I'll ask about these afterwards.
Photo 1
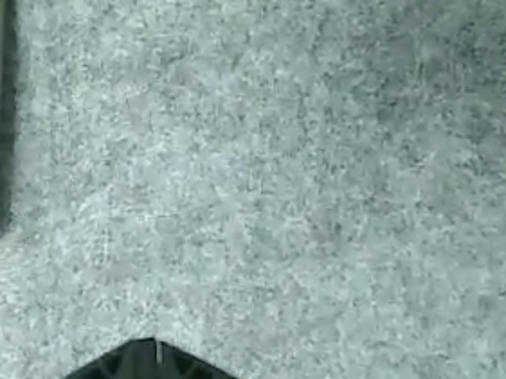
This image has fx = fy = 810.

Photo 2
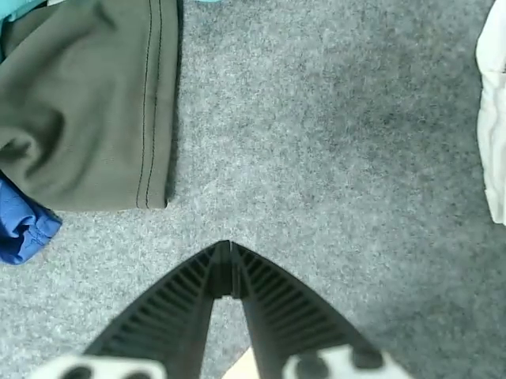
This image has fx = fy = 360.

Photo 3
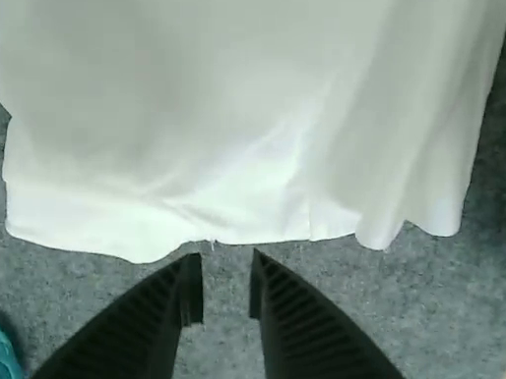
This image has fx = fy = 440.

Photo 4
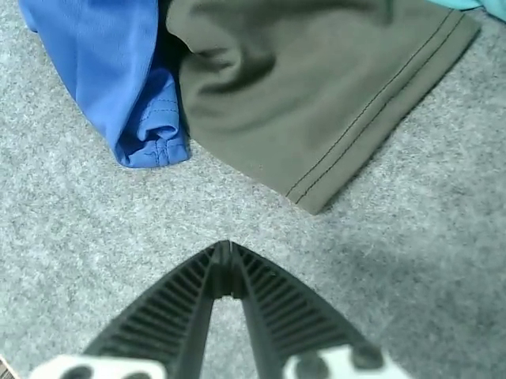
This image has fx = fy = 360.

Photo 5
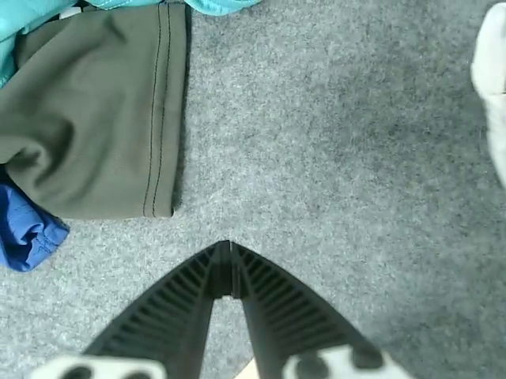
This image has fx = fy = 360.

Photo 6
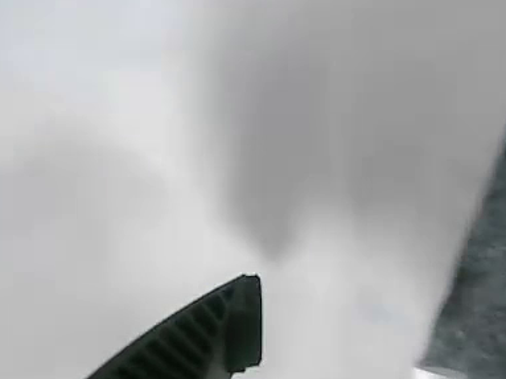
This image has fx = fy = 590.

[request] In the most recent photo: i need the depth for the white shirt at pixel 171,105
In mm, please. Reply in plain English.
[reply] Roughly 147 millimeters from the viewpoint.
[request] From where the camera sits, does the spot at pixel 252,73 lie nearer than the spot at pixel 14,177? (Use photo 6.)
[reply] yes
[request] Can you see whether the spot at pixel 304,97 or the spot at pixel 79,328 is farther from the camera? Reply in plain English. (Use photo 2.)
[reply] The spot at pixel 79,328 sits farther back.
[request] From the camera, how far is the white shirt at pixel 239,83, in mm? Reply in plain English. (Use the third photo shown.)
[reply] Around 172 millimeters.
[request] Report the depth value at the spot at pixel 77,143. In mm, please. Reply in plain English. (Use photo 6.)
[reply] 155 millimeters from the camera.
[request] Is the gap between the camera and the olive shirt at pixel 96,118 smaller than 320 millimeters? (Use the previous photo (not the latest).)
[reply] yes
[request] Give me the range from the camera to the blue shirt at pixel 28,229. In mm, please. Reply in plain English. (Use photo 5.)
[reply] Around 251 millimeters.
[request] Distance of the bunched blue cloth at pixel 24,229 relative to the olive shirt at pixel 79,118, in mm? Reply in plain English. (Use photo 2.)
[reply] The distance is about 91 millimeters.
